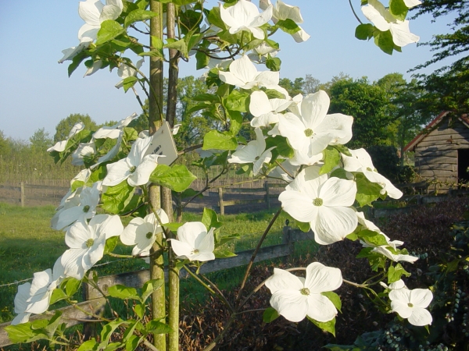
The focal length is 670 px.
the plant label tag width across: 1.7 inches
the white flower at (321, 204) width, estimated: 4.6 inches
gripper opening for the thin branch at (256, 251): 0.2 inches
